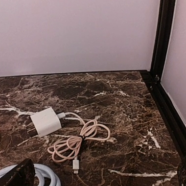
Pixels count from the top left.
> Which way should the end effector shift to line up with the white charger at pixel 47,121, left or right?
Left.
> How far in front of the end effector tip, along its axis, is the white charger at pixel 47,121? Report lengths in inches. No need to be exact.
6 in.
